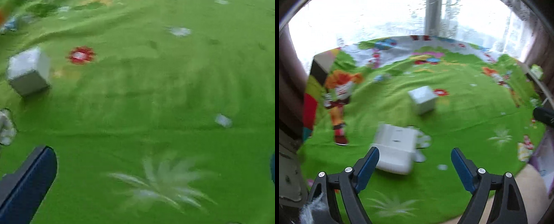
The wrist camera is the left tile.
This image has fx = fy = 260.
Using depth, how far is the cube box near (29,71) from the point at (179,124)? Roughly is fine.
about 18 cm

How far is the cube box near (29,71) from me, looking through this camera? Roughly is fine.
about 28 cm

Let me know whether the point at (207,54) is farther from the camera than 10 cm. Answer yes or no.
yes

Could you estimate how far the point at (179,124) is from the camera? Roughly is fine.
about 24 cm

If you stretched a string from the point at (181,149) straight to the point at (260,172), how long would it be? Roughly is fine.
about 7 cm

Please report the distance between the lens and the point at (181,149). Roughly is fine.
about 22 cm

